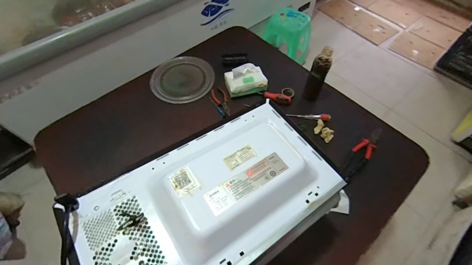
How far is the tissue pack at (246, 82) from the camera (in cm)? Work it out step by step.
Edge pixels: (225, 85), (265, 76)
Physical size across the line of sight ≈ 15.4 cm
Apparent size = sqrt((265 - 225)^2 + (85 - 76)^2) = 41 px
Focal length ≈ 240 px
Distance from the camera = focal length * physical size / apparent size = 240 * 15.4 / 41 = 90.1 cm
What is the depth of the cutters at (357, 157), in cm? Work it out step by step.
Edge pixels: (381, 132), (340, 173)
Physical size across the line of sight ≈ 18.9 cm
Apparent size = sqrt((381 - 340)^2 + (173 - 132)^2) = 58 px
Distance from the camera = focal length * physical size / apparent size = 240 * 18.9 / 58 = 78.2 cm
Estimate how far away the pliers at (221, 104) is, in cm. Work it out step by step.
Edge pixels: (212, 88), (229, 116)
Physical size across the line of sight ≈ 11.9 cm
Apparent size = sqrt((229 - 212)^2 + (116 - 88)^2) = 33 px
Distance from the camera = focal length * physical size / apparent size = 240 * 11.9 / 33 = 86.5 cm
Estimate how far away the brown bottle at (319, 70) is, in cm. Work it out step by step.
Edge pixels: (329, 46), (306, 100)
Physical size across the line of sight ≈ 20.2 cm
Apparent size = sqrt((329 - 306)^2 + (100 - 46)^2) = 59 px
Distance from the camera = focal length * physical size / apparent size = 240 * 20.2 / 59 = 82.2 cm
